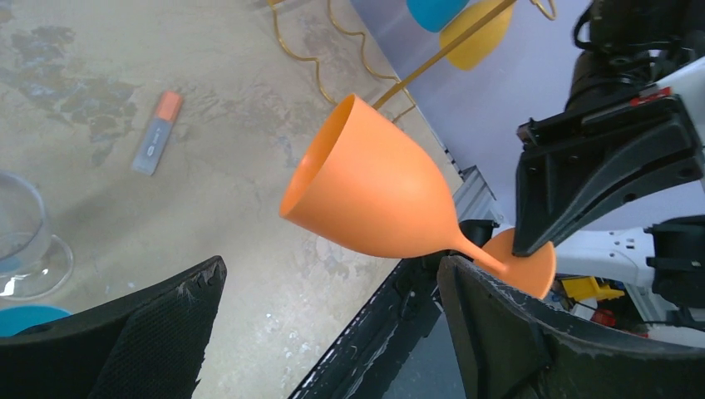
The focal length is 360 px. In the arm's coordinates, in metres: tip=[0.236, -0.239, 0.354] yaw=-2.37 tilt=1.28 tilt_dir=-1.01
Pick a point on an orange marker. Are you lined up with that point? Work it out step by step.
Orange marker: pixel (150, 150)
Where the gripper would land, going straight down: (178, 315)
Error right in the image ≈ -0.068 m
Error up in the image ≈ 0.185 m
Image right, in the arm's axes = (cos(yaw), sin(yaw)) = (cos(-2.37), sin(-2.37)) = (-0.717, -0.697)
Image up, in the arm's axes = (-sin(yaw), cos(yaw)) = (0.697, -0.717)
Move = error right * image right + error up * image up = -0.068 * (-0.717, -0.697) + 0.185 * (0.697, -0.717) = (0.178, -0.085) m
Target = tip + move = (0.236, -0.239) + (0.178, -0.085) = (0.414, -0.324) m
Length of the move = sqrt(0.178^2 + (-0.085)^2) = 0.197 m
Lined up (within 0.02 m)? 0.197 >= 0.02, so no
